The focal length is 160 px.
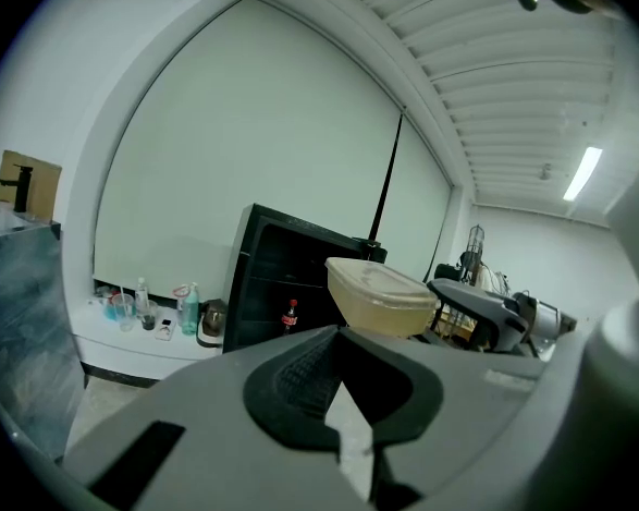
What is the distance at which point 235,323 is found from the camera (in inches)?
14.09

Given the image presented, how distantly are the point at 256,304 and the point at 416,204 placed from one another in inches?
75.91

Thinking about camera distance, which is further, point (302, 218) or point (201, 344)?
point (302, 218)

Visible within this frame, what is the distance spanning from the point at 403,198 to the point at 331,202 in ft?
3.061

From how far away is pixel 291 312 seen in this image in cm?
62.7

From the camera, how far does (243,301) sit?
36.0cm

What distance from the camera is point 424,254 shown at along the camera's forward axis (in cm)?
207.2

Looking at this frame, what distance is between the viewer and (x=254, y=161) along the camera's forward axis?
2.575 ft

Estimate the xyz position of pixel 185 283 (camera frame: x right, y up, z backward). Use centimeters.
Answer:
(-68.9, -15.1, -72.4)

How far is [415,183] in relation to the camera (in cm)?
162.1

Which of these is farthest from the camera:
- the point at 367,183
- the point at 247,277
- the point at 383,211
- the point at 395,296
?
the point at 383,211

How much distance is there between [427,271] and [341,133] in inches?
91.74

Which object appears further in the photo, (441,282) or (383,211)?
(383,211)

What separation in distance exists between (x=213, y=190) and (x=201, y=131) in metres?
0.321

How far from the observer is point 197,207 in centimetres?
69.6

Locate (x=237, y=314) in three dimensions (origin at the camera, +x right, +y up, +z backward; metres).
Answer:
(-0.191, -0.138, -0.357)

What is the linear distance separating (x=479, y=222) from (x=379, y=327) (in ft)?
14.276

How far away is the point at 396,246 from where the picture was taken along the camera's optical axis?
5.287 ft

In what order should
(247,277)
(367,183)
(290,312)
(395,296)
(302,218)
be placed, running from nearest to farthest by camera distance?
1. (395,296)
2. (247,277)
3. (290,312)
4. (302,218)
5. (367,183)

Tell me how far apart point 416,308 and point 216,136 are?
1.040 m

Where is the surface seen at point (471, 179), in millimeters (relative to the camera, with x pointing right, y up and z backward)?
(2939, 1462, -2240)

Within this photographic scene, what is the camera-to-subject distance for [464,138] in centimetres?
154.8

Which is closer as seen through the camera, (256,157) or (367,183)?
(256,157)
